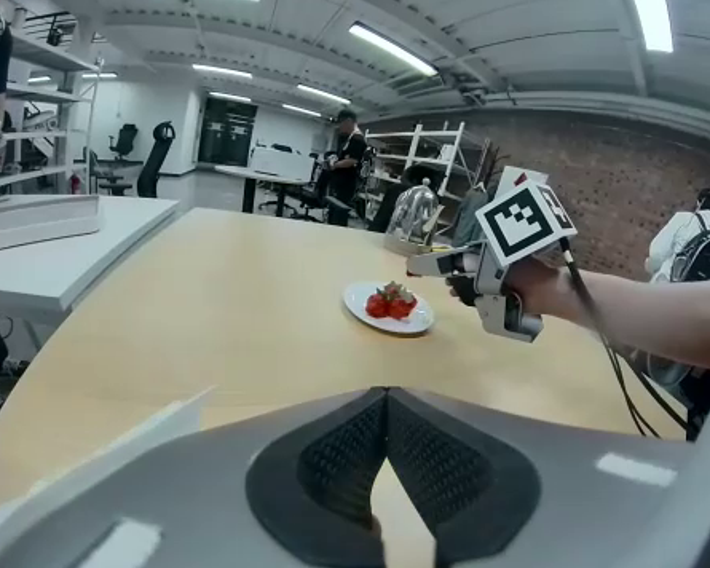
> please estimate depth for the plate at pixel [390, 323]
34 centimeters.
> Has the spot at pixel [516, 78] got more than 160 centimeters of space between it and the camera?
Yep.
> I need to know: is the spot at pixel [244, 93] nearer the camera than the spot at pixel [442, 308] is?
Nope.
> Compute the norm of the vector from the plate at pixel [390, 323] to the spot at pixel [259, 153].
Straight line: 247 centimeters.
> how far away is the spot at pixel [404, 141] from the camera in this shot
Close to 417 centimeters.
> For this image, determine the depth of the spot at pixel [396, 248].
I'd say 70 centimeters.
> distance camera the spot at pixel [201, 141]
Depth: 504 centimeters.
